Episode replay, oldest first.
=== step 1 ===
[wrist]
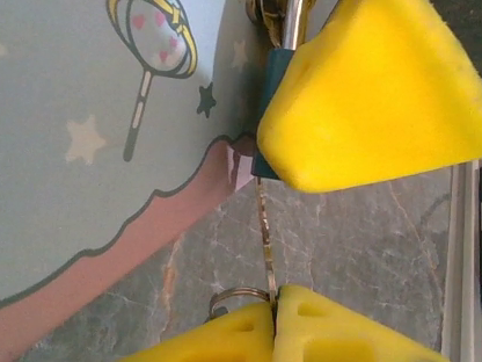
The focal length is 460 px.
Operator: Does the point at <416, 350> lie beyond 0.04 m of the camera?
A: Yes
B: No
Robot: A
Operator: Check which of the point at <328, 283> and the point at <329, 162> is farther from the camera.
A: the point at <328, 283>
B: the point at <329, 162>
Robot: A
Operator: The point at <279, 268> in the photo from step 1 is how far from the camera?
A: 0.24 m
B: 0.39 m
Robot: A
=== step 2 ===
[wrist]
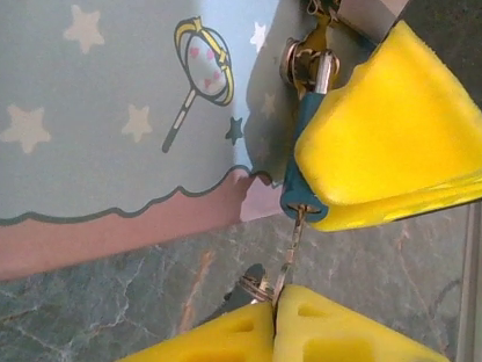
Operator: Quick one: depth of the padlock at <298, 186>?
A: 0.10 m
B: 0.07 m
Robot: A
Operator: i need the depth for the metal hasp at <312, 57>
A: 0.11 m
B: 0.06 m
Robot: A
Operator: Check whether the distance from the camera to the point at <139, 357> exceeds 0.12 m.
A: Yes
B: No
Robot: B
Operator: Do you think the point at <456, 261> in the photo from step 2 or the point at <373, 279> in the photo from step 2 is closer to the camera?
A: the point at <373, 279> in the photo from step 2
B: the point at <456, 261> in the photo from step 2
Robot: A
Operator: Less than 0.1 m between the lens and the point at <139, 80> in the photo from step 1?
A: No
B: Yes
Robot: B
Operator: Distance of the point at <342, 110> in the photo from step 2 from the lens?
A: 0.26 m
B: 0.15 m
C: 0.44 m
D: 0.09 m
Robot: D
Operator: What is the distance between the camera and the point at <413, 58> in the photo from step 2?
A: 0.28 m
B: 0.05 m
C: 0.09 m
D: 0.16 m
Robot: C
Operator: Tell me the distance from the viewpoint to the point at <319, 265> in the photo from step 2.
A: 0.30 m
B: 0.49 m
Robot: A
